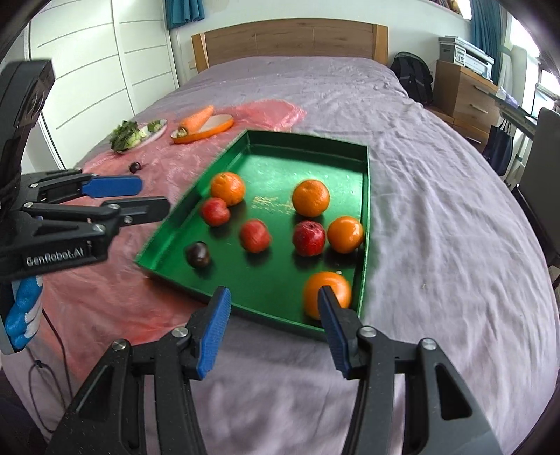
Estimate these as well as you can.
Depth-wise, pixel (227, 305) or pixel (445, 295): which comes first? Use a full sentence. Pixel (227, 305) and pixel (445, 295) differ in depth, and the closer of them is pixel (227, 305).
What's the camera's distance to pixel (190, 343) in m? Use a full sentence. The estimated depth of pixel (190, 343) from the camera is 0.073 m.
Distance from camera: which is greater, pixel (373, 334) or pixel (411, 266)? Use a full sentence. Of pixel (373, 334) and pixel (411, 266), the one with the larger depth is pixel (411, 266).
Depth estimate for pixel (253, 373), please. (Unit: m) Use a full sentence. The camera depth at pixel (253, 373) is 0.141 m.
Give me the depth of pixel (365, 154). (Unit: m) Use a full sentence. The camera depth at pixel (365, 154) is 0.312 m.
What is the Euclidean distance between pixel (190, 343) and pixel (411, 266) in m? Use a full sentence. Between pixel (190, 343) and pixel (411, 266), the distance is 0.212 m.
